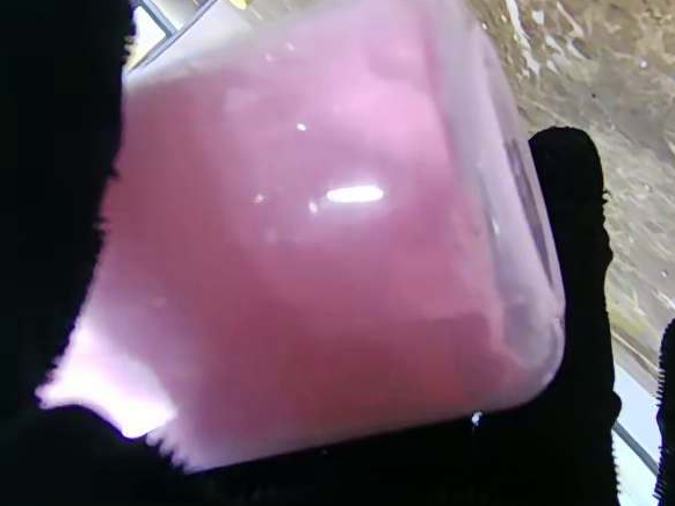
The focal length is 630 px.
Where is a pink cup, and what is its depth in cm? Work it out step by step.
Pixel: (317, 225)
Opposite edges: (240, 37), (324, 445)
Size in pixels = √((324 − 240)² + (445 − 37)²) = 417 px
Real size ≈ 6.1 cm
Depth = focal length × real size ÷ size in pixels = 630 × 6.1 ÷ 417 = 9.2 cm
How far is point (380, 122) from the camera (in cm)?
8.3
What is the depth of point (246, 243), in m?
0.087
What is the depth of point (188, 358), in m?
0.092
